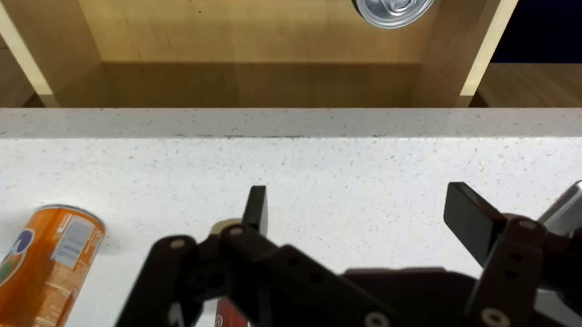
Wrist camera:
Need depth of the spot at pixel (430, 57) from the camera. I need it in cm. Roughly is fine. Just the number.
34
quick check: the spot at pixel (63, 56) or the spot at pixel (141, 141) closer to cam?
spot at pixel (141, 141)
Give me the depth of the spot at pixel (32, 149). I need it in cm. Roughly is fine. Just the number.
23
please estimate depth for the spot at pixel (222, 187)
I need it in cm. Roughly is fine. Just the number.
26
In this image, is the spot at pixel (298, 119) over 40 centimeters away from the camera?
No.
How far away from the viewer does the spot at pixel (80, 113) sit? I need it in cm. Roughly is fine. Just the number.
25
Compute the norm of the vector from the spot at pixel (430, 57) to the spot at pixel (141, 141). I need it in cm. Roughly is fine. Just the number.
29
